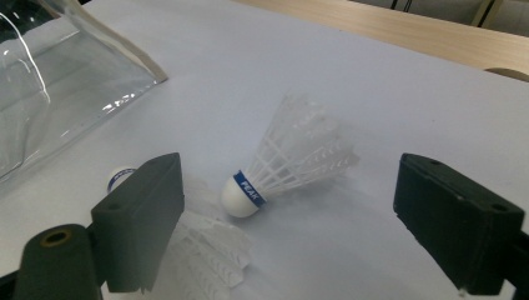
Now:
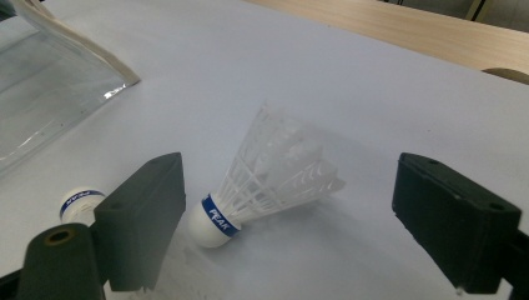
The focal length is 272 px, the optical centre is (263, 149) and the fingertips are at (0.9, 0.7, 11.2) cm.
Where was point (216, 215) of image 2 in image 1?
[247, 187]
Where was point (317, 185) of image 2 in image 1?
[336, 159]
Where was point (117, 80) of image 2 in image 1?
[148, 78]
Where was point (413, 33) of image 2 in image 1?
[419, 37]
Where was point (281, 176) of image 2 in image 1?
[304, 152]
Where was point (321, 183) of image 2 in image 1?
[339, 157]
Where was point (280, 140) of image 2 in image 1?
[304, 120]
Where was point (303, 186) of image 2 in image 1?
[323, 160]
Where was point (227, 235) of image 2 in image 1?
[256, 205]
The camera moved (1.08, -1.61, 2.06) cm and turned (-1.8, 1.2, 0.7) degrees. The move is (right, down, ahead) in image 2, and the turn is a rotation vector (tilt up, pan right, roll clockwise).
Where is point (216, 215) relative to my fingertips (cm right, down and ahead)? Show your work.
Match in image 1: (247, 187)
Lens distortion: small
Corrected for the turn = (247, 187) rotated by (1.8, -1.2, -0.7) degrees = (242, 179)
Disparity in y = 179 - 215 = -36 px
Pixels from centre = 179 - 149 = 30 px
Depth = (focal length · move down - pixels from centre · move ahead) / disparity = (272 · (-1.61) - 30 · 2.06) / (-36) = (-437.92 - 61.8) / (-36) = -499.72 / (-36) = 13.9 cm
Right of the camera = (x - centre x) · depth / focal length = (216 - 263) · 13.9 / 272 = -2.4 cm
Down from the camera = (y - centre y) · depth / focal length = (215 - 149) · 13.9 / 272 = 3.4 cm
From the fingertips = (right, down, depth) - fingertips = (-2.4, 3.4, 13.9) - (0.9, 0.7, 11.2) = (-3.3, 2.7, 2.7) cm
Is that point where the fingertips would close? no
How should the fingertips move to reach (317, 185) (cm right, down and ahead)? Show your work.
Match in image 1: (336, 159)
Lens distortion: small
Corrected for the turn = (336, 159) rotated by (1.8, -1.2, -0.7) degrees = (330, 150)
Disparity in y = 150 - 185 = -35 px
Pixels from centre = 150 - 149 = 1 px
Depth = (focal length · move down - pixels from centre · move ahead) / disparity = (272 · (-1.61) - 1 · 2.06) / (-35) = (-437.92 - 2.06) / (-35) = -439.98 / (-35) = 12.6 cm
Right of the camera = (x - centre x) · depth / focal length = (317 - 263) · 12.6 / 272 = 2.5 cm
Down from the camera = (y - centre y) · depth / focal length = (185 - 149) · 12.6 / 272 = 1.7 cm
From the fingertips = (right, down, depth) - fingertips = (2.5, 1.7, 12.6) - (0.9, 0.7, 11.2) = (1.6, 1.0, 1.4) cm
Is that point where the fingertips would close? maybe
